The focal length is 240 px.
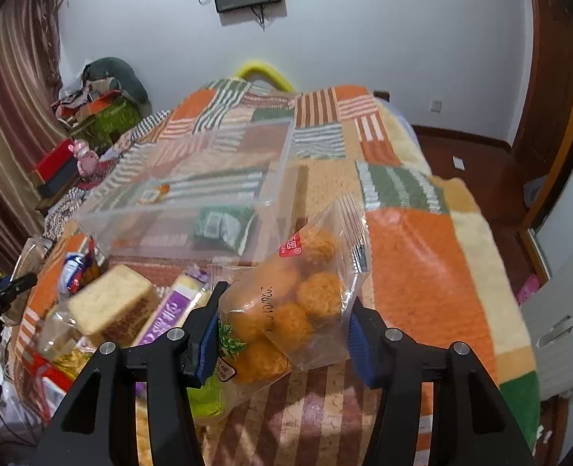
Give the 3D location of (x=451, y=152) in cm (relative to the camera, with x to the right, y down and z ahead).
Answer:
(117.1, -56.5, 133.2)

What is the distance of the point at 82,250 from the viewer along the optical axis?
0.958ft

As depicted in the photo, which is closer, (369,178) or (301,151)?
(369,178)

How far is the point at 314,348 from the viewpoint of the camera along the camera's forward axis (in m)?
0.095

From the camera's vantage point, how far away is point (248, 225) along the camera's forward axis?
6.95 inches

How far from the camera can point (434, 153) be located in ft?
4.372

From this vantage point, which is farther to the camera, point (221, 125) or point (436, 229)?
point (221, 125)

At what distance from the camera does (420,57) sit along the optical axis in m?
1.062

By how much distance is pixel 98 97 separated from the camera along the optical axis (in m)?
1.115

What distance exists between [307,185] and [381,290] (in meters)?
0.152

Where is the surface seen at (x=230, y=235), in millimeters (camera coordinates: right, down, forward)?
(-45, 2, 190)

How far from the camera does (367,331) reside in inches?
3.14

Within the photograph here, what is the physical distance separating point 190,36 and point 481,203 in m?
2.060

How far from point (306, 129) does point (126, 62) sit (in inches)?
67.72

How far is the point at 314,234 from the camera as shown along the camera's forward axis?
10.7 centimetres

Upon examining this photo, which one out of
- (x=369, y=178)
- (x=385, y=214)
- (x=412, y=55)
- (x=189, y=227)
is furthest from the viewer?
(x=412, y=55)

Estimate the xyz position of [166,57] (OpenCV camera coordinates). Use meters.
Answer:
(-0.830, -1.223, 1.176)

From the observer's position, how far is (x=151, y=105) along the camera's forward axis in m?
1.468

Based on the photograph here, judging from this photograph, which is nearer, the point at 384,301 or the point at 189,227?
the point at 384,301

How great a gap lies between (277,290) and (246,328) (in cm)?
2.1

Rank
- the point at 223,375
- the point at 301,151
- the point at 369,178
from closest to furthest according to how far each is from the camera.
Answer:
the point at 223,375 < the point at 369,178 < the point at 301,151

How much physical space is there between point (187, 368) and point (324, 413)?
100 mm

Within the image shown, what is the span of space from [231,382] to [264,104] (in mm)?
767
